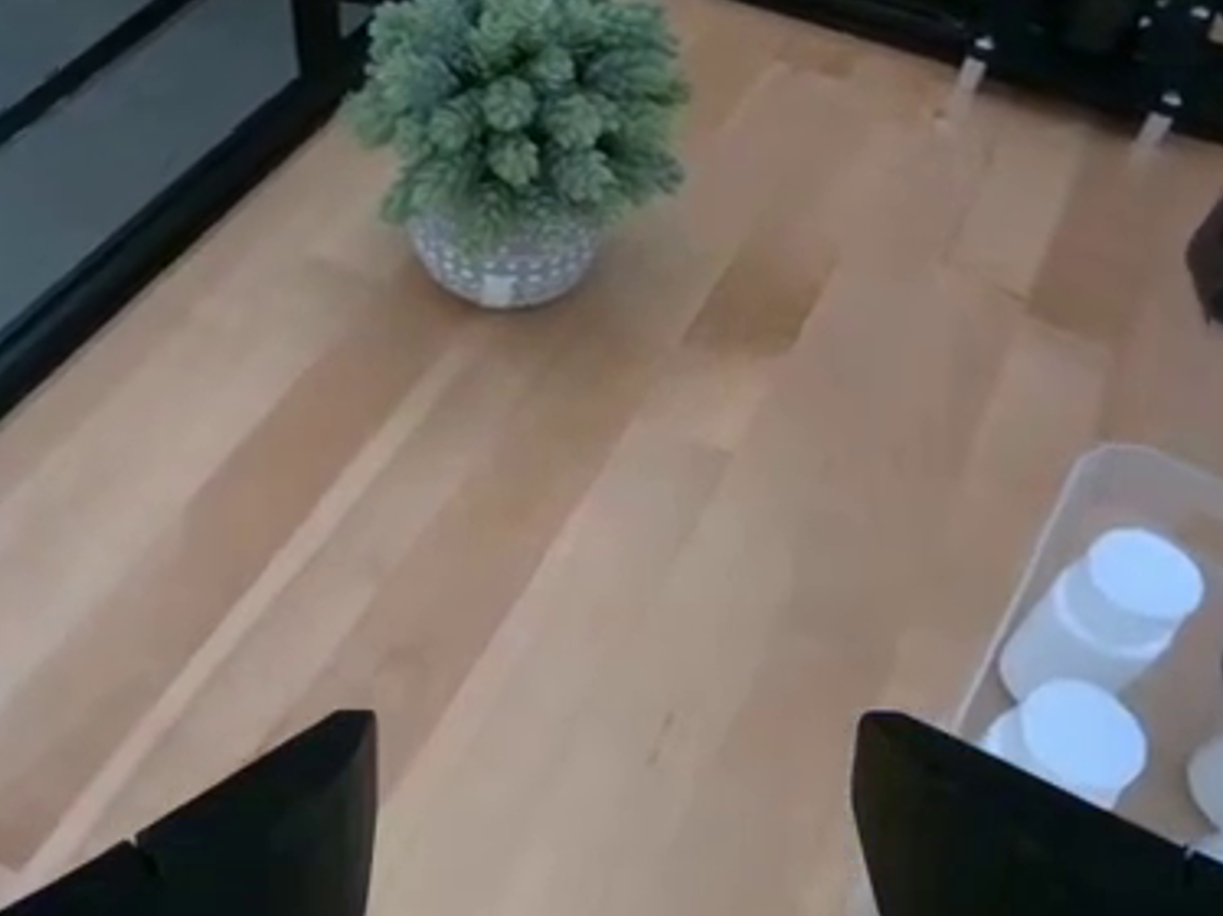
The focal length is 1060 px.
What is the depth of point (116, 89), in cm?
227.2
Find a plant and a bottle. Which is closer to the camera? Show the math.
Plant: pixel (524, 89), depth ≈ 42.3 cm
Bottle: pixel (1100, 629), depth ≈ 36.1 cm
Compare the depths: 36.1 < 42.3
Closer: bottle
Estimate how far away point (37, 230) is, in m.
1.99
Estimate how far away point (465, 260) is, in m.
0.49
